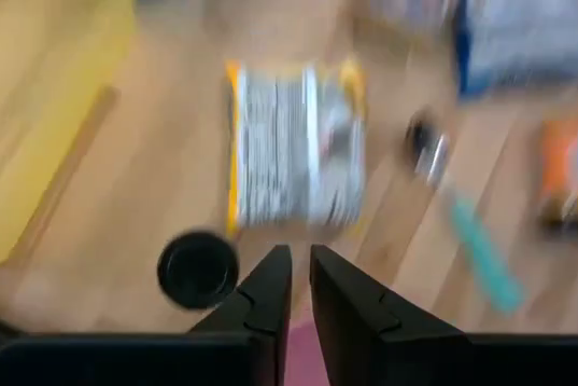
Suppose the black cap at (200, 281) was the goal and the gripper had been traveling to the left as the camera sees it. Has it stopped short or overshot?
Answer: stopped short
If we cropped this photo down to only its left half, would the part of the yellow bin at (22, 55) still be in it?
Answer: yes
